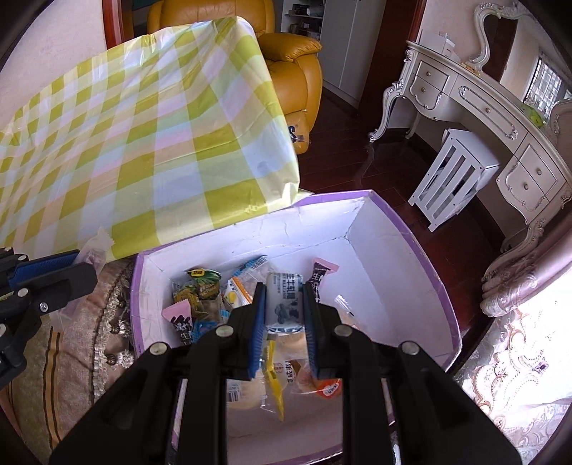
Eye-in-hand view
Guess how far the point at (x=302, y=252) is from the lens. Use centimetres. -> 33.9cm.
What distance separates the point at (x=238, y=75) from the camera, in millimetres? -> 242mm.
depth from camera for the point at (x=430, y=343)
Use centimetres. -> 21.3cm.
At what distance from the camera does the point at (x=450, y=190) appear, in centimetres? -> 78.7cm.
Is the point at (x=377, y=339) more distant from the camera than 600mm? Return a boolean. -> False
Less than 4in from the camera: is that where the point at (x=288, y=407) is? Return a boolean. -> False
